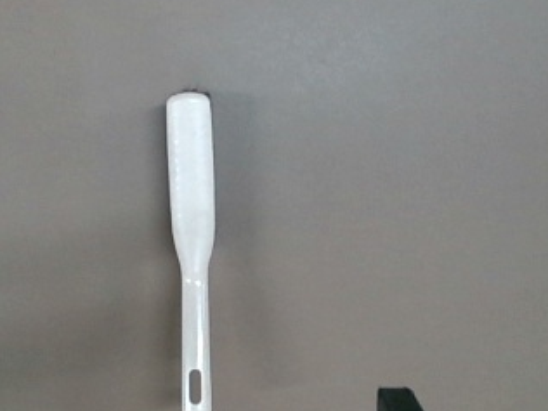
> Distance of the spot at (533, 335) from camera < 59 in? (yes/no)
yes
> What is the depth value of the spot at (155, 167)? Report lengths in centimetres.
approx. 62.0 cm
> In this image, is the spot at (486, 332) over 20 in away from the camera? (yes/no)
yes
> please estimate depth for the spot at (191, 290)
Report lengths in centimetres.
approx. 58.9 cm
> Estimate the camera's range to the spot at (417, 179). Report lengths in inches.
approx. 25.3 in
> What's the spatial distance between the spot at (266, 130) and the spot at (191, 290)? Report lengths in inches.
approx. 6.3 in
